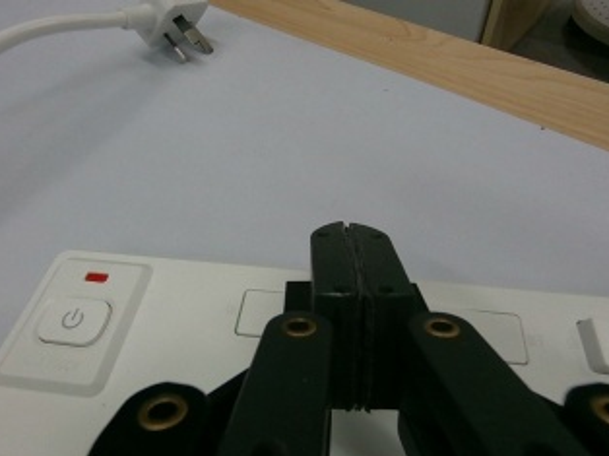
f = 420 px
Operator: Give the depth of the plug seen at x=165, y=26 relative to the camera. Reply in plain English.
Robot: The estimated depth of the plug seen at x=165, y=26 from the camera is 23.2 centimetres.
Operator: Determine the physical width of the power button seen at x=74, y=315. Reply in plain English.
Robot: Measured across, the power button seen at x=74, y=315 comes to 1.7 centimetres.
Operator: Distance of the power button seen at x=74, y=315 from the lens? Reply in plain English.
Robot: The depth of the power button seen at x=74, y=315 is 11.3 centimetres.
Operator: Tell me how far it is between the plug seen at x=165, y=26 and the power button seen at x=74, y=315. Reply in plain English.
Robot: The distance separating the plug seen at x=165, y=26 and the power button seen at x=74, y=315 is roughly 18.2 centimetres.
